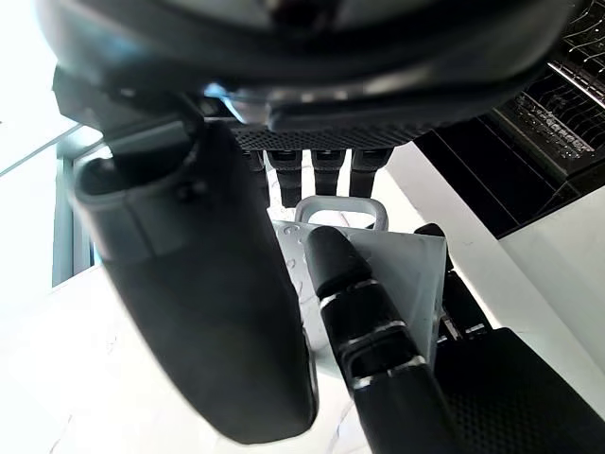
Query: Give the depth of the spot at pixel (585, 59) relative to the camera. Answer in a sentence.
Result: The z-distance from the camera to the spot at pixel (585, 59) is 32.5 cm.
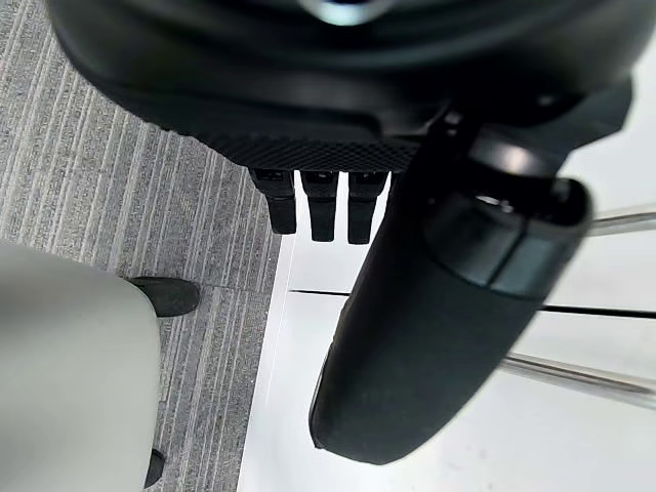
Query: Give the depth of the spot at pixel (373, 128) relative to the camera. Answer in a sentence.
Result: The z-distance from the camera to the spot at pixel (373, 128) is 5.3 cm.
